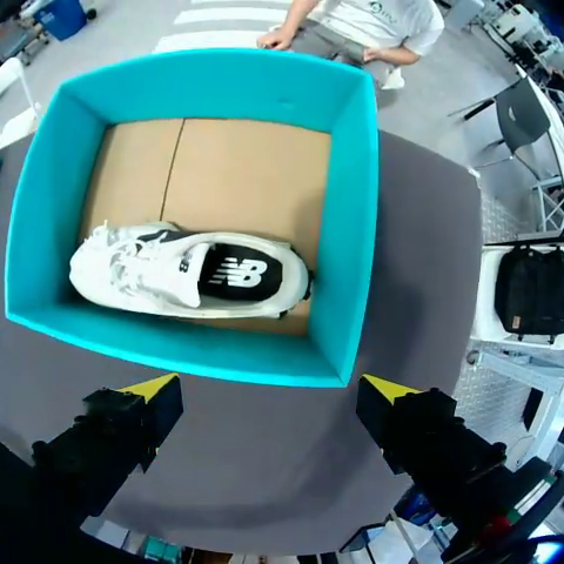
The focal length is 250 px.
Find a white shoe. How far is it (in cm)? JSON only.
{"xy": [189, 274], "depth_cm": 19.1}
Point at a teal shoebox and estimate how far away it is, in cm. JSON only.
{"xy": [348, 212], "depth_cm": 21.3}
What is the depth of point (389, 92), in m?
1.059
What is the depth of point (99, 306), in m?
0.291
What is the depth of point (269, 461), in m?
0.332
